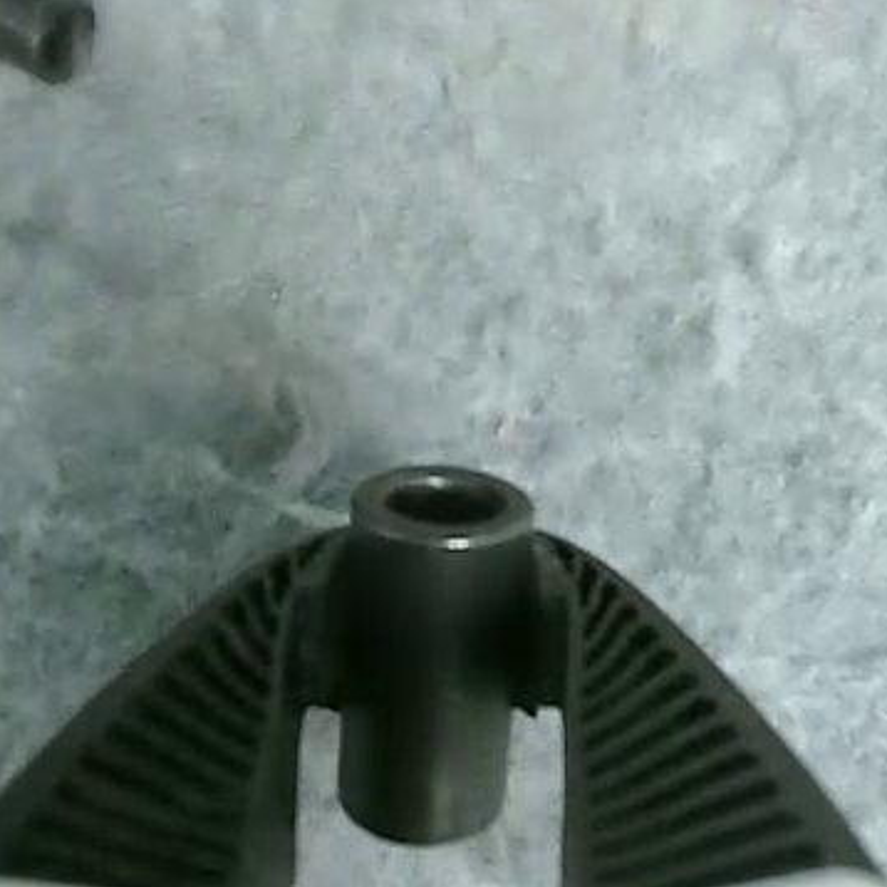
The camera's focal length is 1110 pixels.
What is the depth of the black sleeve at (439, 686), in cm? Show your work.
Actual size ≈ 3.8 cm
Endpoints: (434, 844), (447, 468)
Apparent size = sqrt((447 - 434)^2 + (844 - 468)^2) = 376 px
Depth = focal length * actual size / apparent size = 1110 * 3.8 / 376 = 11.2 cm
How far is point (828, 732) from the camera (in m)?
0.177
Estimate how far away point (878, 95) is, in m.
0.231
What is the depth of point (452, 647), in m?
0.107
